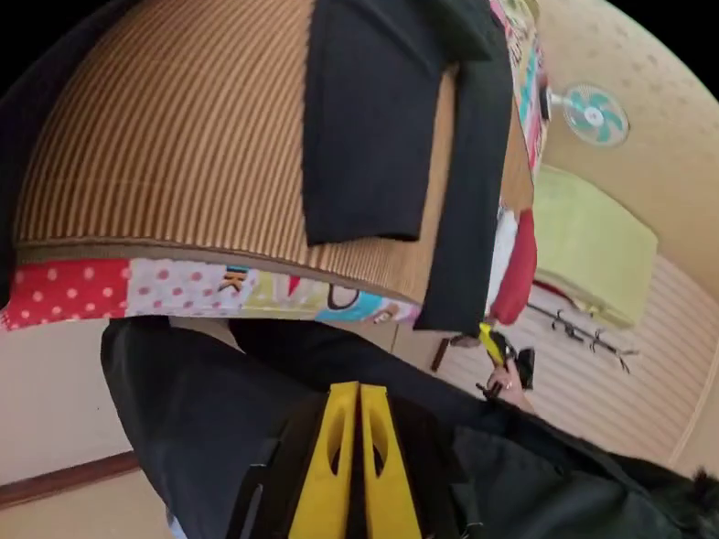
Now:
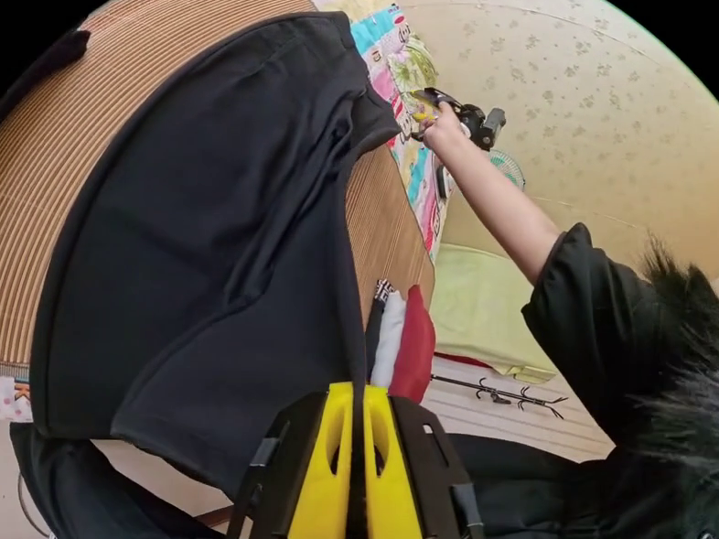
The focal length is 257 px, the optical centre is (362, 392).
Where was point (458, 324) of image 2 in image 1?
[547, 248]
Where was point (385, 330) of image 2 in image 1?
[497, 250]
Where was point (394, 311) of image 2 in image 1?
[507, 231]
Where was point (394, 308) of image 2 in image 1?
[507, 228]
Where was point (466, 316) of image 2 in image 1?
[554, 241]
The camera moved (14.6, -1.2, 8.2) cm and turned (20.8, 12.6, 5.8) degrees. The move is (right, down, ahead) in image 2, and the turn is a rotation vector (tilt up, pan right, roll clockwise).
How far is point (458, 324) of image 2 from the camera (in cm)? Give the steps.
Same point in image 1: (547, 248)
Lens distortion: too large to triangulate
Depth ≈ 204.5 cm
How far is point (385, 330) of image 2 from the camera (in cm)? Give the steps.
Same point in image 1: (497, 250)
Lens distortion: too large to triangulate
Depth ≈ 74.8 cm
